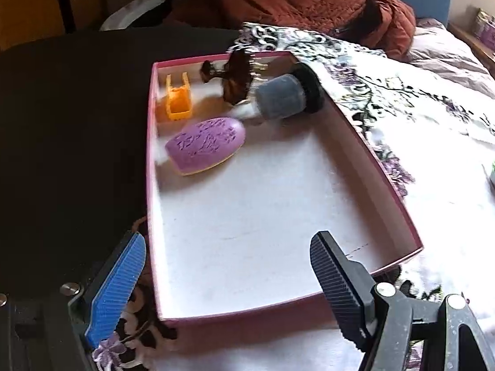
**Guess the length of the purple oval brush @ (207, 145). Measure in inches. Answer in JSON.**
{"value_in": 2.8}

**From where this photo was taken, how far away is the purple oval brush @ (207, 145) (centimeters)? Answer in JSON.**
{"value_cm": 21.9}

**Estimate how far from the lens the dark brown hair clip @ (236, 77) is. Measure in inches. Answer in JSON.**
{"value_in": 10.6}

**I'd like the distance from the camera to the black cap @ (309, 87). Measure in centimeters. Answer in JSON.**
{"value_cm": 25.0}

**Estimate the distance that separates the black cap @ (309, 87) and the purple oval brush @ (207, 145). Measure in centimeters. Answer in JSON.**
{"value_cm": 11.7}

